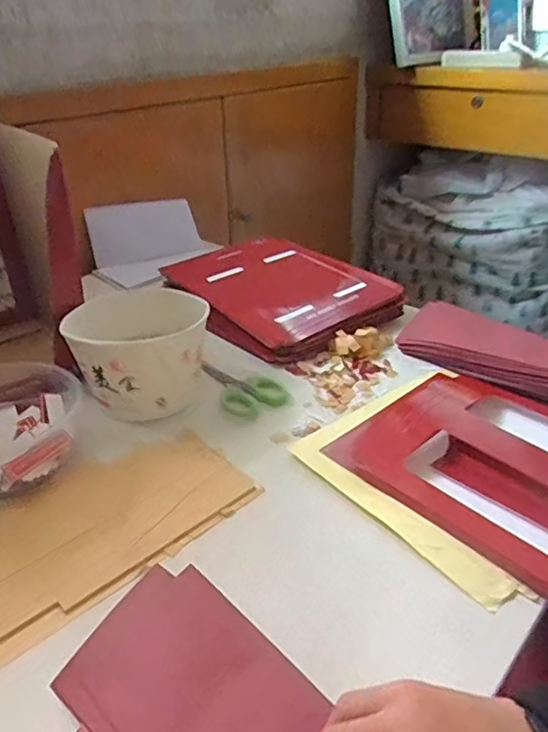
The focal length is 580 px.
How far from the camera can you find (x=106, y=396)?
569 millimetres

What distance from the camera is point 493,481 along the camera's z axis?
492 millimetres

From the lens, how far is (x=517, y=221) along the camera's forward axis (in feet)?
4.317

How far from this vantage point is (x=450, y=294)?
1.466m

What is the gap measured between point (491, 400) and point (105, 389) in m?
0.382

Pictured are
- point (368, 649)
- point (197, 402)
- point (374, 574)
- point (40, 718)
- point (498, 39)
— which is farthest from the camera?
point (498, 39)

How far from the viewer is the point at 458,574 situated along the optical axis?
1.364 ft

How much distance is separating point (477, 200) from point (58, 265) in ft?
3.625

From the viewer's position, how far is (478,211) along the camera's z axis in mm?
1373

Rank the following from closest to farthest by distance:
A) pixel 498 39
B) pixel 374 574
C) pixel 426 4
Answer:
1. pixel 374 574
2. pixel 498 39
3. pixel 426 4

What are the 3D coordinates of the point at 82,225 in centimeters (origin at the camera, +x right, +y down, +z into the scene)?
(-29.0, -21.4, 87.9)

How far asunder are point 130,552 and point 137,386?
0.540ft

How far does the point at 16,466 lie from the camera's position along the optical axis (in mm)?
465

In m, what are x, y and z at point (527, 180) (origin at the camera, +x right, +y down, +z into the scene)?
(0.584, -0.428, 1.326)

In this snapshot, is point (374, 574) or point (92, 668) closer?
point (92, 668)

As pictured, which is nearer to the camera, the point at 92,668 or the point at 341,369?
the point at 92,668

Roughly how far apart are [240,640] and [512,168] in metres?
1.299

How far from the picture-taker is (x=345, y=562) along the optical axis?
1.425 feet

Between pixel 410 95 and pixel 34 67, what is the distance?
33.30 inches

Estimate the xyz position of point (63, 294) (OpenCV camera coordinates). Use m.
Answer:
(-0.210, -0.072, 0.582)

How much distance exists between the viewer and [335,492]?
19.03 inches

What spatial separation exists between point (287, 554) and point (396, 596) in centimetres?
8.5

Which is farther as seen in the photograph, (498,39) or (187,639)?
(498,39)
